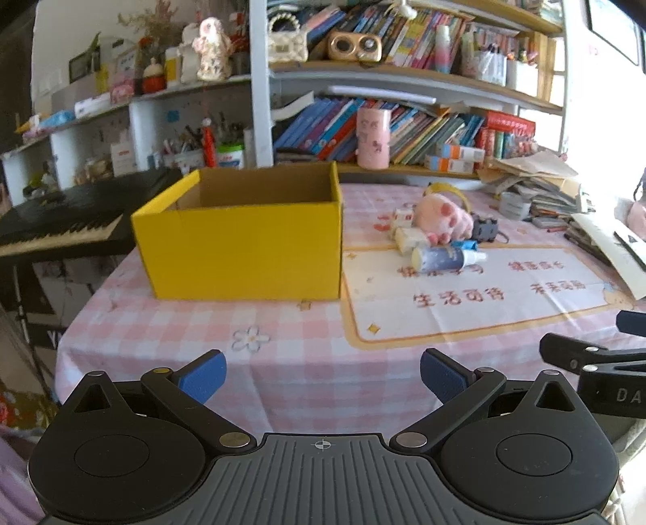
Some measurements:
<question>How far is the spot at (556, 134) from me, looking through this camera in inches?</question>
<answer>27.3 inches</answer>
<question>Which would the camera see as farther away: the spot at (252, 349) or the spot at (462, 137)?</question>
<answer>The spot at (462, 137)</answer>
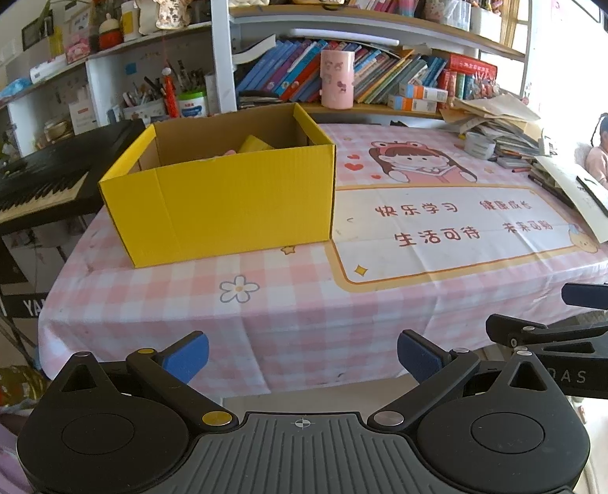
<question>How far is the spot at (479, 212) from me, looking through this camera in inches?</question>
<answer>15.8 inches</answer>
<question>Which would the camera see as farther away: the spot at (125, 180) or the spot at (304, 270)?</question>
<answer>The spot at (304, 270)</answer>
